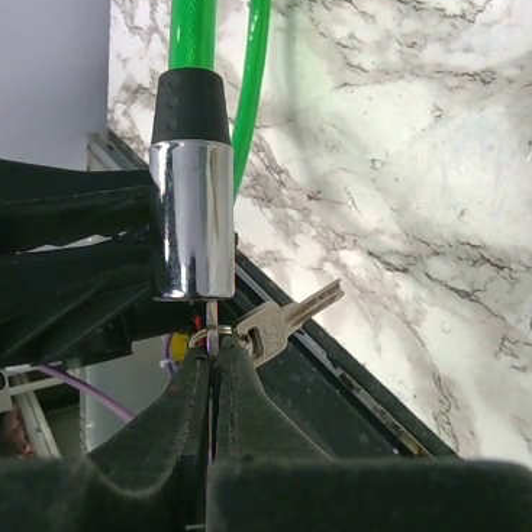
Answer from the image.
**Question:** What's the distance to the silver cylinder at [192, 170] from the camera position?
A: 0.056 m B: 0.088 m C: 0.137 m D: 0.036 m
**Answer:** C

**Question:** whats the distance to the small silver key from the gripper fingers
A: 0.033 m B: 0.063 m C: 0.120 m D: 0.018 m
**Answer:** D

**Question:** Lateral offset, tool tip to the silver cylinder?
**Answer:** Left by 0.007 m

